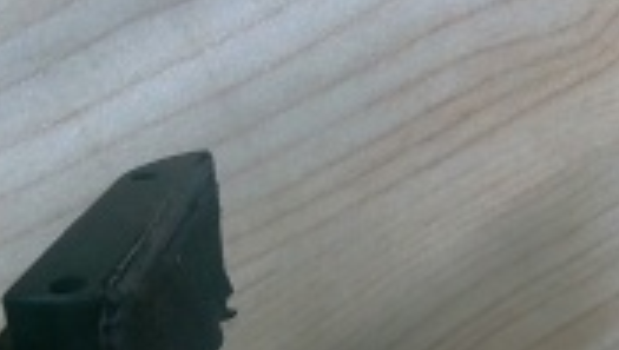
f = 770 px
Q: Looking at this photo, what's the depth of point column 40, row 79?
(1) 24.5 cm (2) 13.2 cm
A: 2
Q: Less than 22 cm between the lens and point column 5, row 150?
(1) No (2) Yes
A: 2
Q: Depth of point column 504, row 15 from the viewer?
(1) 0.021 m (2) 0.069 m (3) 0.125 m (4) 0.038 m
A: 3
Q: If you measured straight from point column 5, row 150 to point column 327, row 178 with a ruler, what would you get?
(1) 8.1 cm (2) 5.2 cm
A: 2
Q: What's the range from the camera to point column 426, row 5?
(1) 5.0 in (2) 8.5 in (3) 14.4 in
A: 1
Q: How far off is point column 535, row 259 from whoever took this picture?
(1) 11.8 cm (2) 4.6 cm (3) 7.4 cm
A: 1
